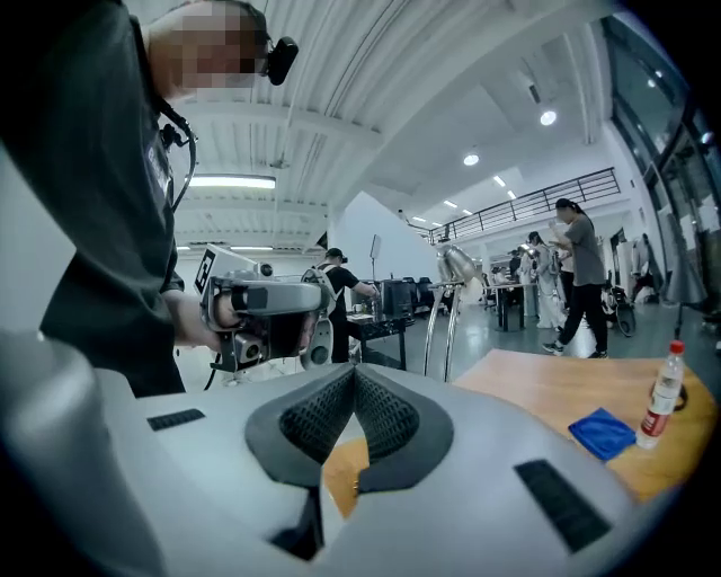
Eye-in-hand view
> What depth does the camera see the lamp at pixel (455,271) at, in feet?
0.8 feet
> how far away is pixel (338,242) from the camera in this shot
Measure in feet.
9.8 feet
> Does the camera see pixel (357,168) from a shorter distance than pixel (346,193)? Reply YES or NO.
YES
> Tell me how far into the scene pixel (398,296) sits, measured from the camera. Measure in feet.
12.0 feet
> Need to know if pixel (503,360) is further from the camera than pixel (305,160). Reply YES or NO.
NO
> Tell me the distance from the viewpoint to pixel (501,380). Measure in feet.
1.6 feet
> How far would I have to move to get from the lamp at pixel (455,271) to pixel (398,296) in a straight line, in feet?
11.5 feet
